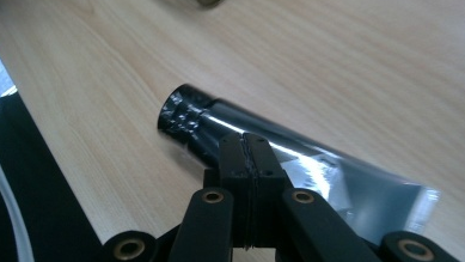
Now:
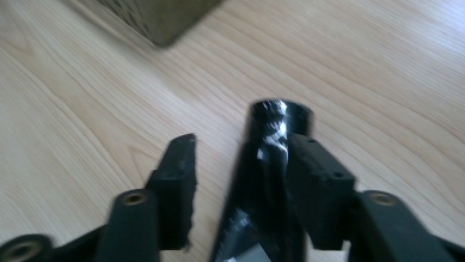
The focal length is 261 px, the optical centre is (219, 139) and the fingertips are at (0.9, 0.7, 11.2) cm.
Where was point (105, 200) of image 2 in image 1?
[148, 130]
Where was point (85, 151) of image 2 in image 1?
[134, 91]
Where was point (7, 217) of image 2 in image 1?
[69, 140]
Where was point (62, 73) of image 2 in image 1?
[118, 30]
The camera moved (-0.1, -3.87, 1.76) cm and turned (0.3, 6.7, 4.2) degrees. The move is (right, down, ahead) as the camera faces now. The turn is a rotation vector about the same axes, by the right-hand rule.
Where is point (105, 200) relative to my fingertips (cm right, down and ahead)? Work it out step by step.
Same point in image 1: (148, 130)
Lens distortion: small
With the camera's turn undone = (148, 130) rotated by (-0.3, -6.7, -4.2) degrees = (114, 138)
Parallax in y = 138 - 200 = -62 px
Pixels from centre = 138 - 139 = -1 px
Depth = (focal length · move down - pixels from centre · move ahead) / parallax = (261 · (-3.87) - (-1) · 1.76) / (-62) = (-1010.07 - (-1.76)) / (-62) = -1008.31 / (-62) = 16.3 cm
Right of the camera = (x - centre x) · depth / focal length = (105 - 219) · 16.3 / 261 = -7.1 cm
Down from the camera = (y - centre y) · depth / focal length = (200 - 139) · 16.3 / 261 = 3.8 cm
From the fingertips = (right, down, depth) - fingertips = (-7.1, 3.8, 16.3) - (0.9, 0.7, 11.2) = (-8.0, 3.1, 5.1) cm
Between the fingers? no
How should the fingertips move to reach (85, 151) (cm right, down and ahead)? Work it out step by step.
Same point in image 1: (134, 91)
Lens distortion: small
With the camera's turn undone = (134, 91) rotated by (-0.3, -6.7, -4.2) degrees = (95, 98)
Parallax in y = 98 - 151 = -53 px
Pixels from centre = 98 - 139 = -41 px
Depth = (focal length · move down - pixels from centre · move ahead) / parallax = (261 · (-3.87) - (-41) · 1.76) / (-53) = (-1010.07 - (-72.16)) / (-53) = -937.91 / (-53) = 17.7 cm
Right of the camera = (x - centre x) · depth / focal length = (85 - 219) · 17.7 / 261 = -9.1 cm
Down from the camera = (y - centre y) · depth / focal length = (151 - 139) · 17.7 / 261 = 0.8 cm
From the fingertips = (right, down, depth) - fingertips = (-9.1, 0.8, 17.7) - (0.9, 0.7, 11.2) = (-10.0, 0.1, 6.5) cm
Between the fingers? no
